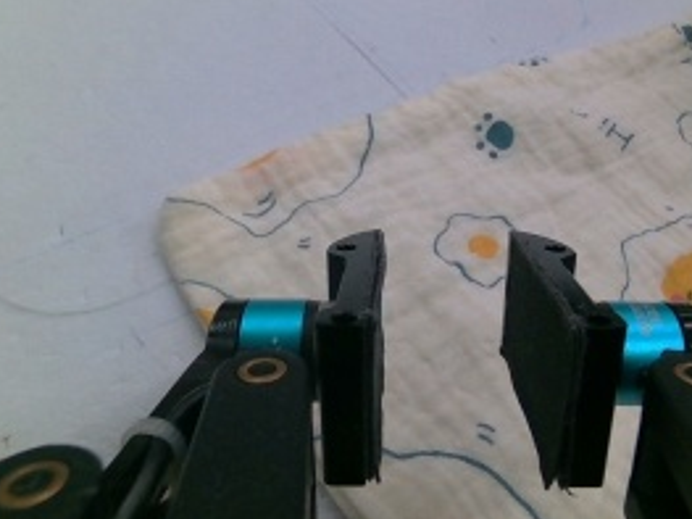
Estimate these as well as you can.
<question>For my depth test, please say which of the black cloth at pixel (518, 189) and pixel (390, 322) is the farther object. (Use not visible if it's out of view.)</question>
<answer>not visible</answer>
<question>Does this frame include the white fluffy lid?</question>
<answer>no</answer>
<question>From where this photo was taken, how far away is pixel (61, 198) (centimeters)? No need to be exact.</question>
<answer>16</answer>
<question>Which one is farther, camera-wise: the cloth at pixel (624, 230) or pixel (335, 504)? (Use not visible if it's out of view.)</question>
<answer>cloth at pixel (624, 230)</answer>
